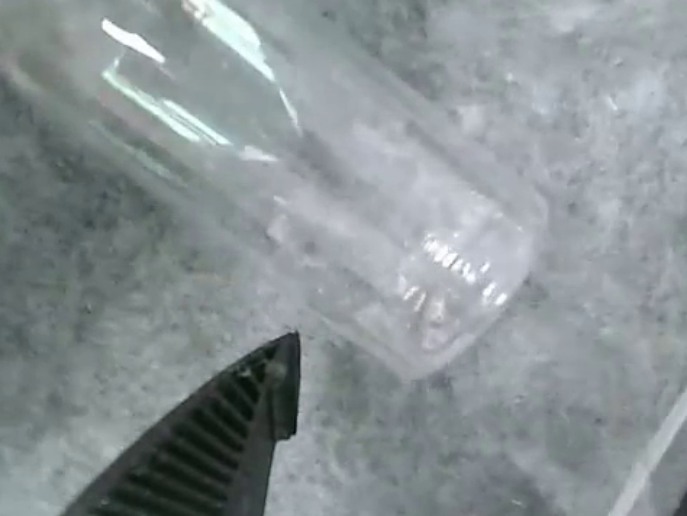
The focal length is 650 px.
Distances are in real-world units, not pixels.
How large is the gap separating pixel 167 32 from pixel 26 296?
0.213ft

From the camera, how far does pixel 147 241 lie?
145mm

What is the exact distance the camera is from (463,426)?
6.01 inches

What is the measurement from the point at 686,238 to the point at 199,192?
0.111 m

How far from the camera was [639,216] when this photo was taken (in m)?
0.146

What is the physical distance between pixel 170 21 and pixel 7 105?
39mm

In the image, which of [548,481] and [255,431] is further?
[548,481]

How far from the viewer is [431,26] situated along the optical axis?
0.456 ft

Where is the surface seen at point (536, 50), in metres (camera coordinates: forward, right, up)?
(0.140, 0.042, 0.045)

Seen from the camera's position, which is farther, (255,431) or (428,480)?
(428,480)

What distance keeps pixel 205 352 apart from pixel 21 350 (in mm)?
40

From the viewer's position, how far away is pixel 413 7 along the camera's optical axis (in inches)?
5.46

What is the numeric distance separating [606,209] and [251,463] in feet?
0.314

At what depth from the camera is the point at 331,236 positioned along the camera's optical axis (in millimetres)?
145

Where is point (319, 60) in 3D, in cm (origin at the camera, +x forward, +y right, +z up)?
(14.0, -0.5, 4.2)

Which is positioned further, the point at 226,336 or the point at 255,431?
the point at 226,336

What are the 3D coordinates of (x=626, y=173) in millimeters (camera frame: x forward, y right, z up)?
(145, 64, 19)

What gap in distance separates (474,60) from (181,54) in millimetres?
62

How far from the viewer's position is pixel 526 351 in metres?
0.150

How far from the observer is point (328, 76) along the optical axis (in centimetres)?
14.0

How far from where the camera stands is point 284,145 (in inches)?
5.59
